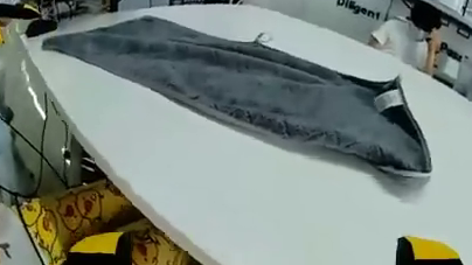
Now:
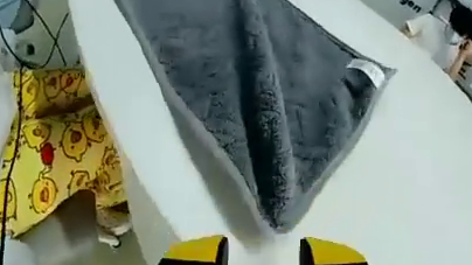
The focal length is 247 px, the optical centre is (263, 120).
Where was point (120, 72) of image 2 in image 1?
[272, 253]
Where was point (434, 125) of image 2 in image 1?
[458, 146]
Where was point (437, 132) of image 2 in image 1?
[463, 152]
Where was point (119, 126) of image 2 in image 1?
out of view
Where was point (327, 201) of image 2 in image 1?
hidden
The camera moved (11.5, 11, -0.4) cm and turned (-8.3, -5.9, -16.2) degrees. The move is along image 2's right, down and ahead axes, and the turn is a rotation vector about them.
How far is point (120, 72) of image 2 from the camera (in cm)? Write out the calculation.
In image 1: (272, 253)
Lens distortion: too large to triangulate
Estimated depth ≈ 17.3 cm
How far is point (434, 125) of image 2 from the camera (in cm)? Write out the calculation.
In image 1: (458, 146)
Lens distortion: too large to triangulate
Estimated depth ≈ 37.1 cm
